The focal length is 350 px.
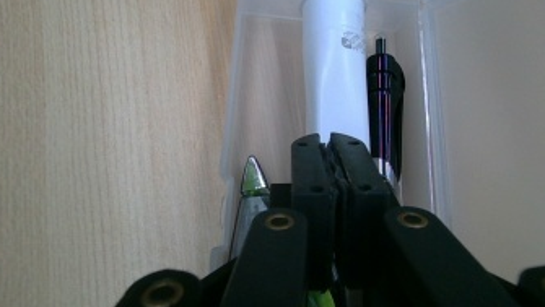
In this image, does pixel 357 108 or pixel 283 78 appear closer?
pixel 357 108

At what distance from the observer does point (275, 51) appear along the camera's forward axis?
5.80 inches

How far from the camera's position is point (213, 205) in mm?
131

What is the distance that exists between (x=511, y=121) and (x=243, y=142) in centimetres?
11.7

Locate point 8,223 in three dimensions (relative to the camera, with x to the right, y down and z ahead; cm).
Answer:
(-8.8, 2.3, 12.5)

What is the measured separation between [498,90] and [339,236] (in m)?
0.120

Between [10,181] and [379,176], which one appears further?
[10,181]

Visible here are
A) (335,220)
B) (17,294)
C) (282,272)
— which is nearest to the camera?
(282,272)

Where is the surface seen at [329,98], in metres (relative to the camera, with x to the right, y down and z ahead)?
(0.020, -0.019, 0.122)

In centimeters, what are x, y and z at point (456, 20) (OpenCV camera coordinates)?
(8.7, -6.3, 15.8)

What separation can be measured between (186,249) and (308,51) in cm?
8.4

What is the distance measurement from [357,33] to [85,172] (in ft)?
0.366

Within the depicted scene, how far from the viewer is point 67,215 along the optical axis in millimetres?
127

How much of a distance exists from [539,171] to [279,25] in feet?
0.419

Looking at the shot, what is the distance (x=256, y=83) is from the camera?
0.470 feet

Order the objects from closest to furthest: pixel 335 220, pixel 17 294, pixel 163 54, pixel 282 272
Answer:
pixel 282 272, pixel 335 220, pixel 17 294, pixel 163 54

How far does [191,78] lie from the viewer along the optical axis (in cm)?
14.2

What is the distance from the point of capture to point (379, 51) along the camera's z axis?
0.134 metres

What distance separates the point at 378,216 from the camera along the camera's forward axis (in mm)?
77

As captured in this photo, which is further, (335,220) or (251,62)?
(251,62)

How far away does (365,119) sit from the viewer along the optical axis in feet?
0.404

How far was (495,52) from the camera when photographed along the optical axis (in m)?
0.155
